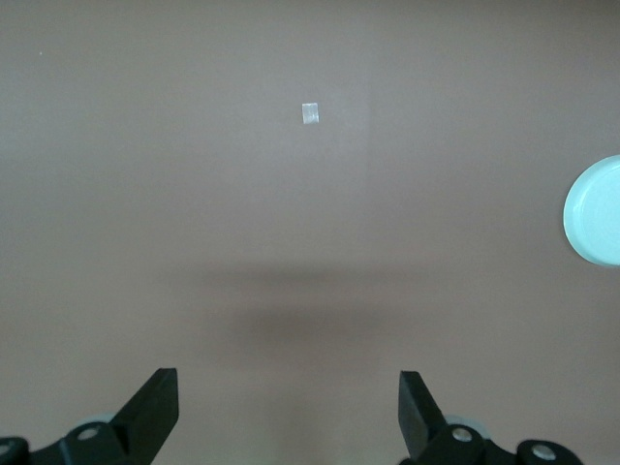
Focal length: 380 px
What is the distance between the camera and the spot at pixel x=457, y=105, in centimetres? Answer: 57.6 centimetres
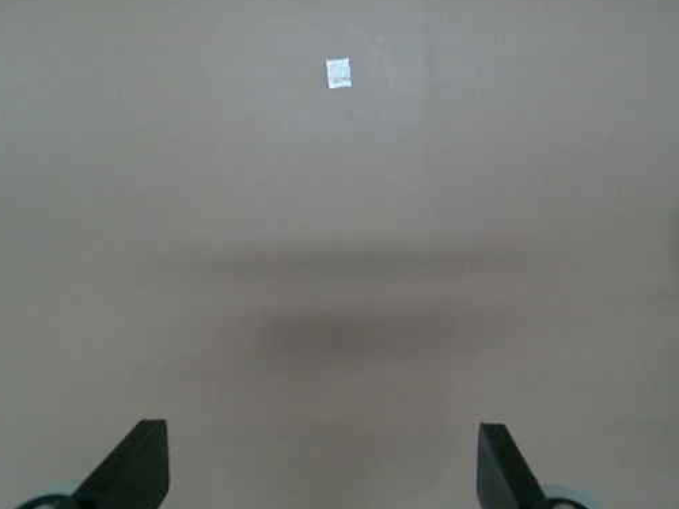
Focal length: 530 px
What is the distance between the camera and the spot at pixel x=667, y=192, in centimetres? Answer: 55.7 centimetres
